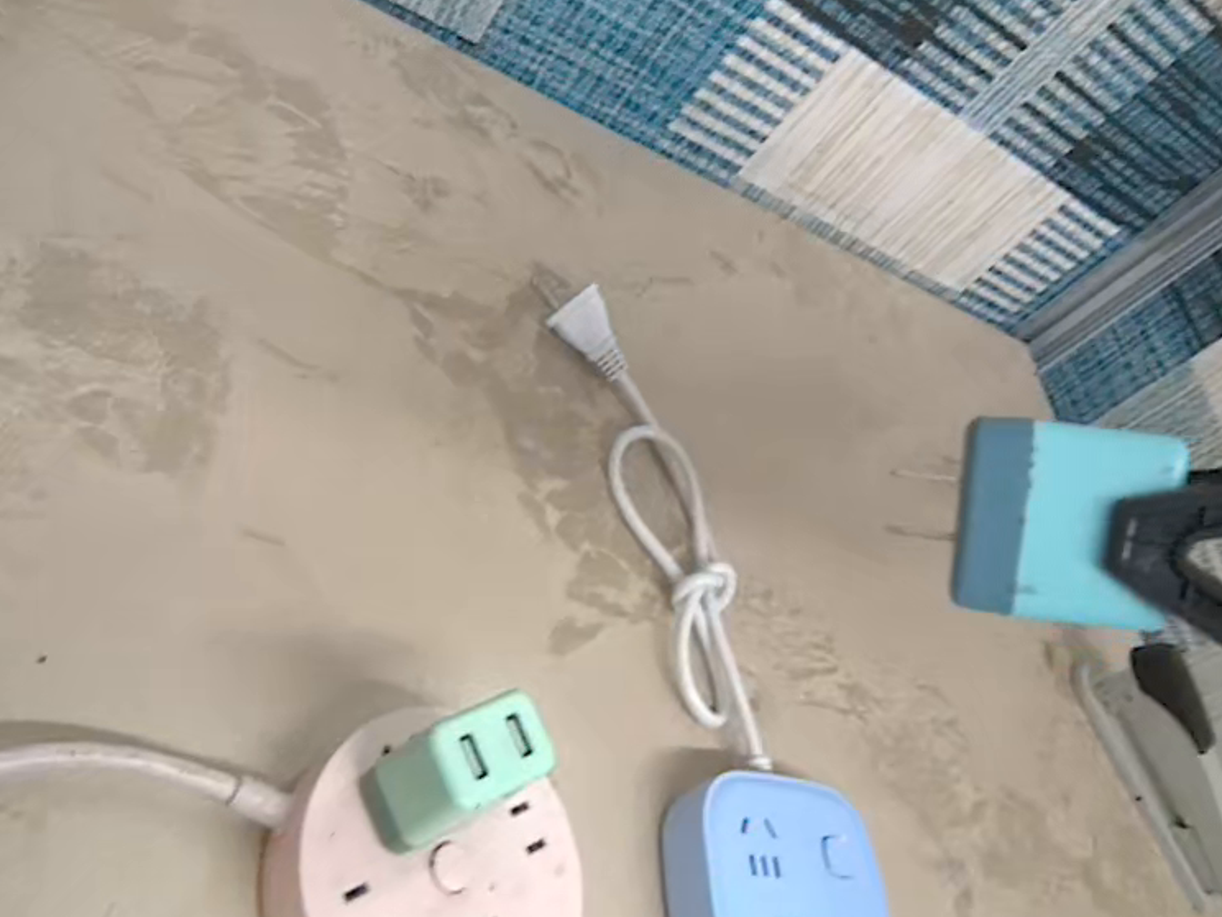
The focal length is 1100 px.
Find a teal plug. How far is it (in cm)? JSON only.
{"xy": [475, 756], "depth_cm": 31.7}
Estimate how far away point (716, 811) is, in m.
0.427
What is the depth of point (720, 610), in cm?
50.5
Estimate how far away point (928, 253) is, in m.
0.864
